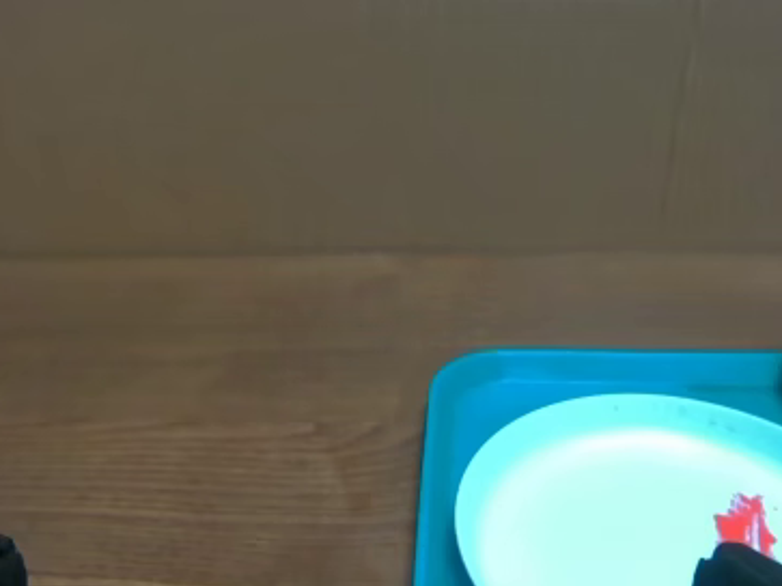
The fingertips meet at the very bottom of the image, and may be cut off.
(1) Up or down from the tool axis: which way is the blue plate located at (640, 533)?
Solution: down
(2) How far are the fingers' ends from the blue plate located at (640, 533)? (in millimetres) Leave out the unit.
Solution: 259
